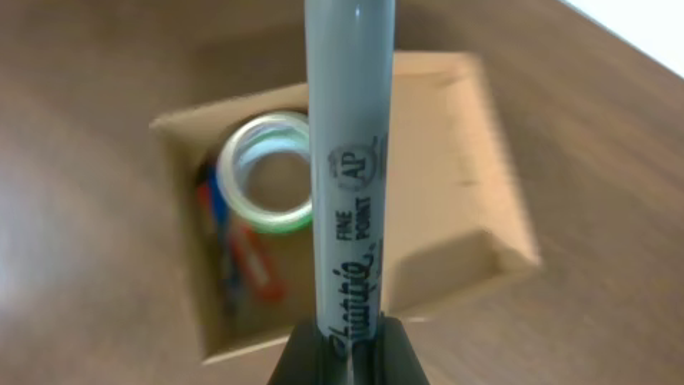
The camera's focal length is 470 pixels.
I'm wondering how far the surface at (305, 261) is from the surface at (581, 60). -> About 14.5 in
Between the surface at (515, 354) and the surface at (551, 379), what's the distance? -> About 1.6 in
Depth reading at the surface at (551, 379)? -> About 17.5 in
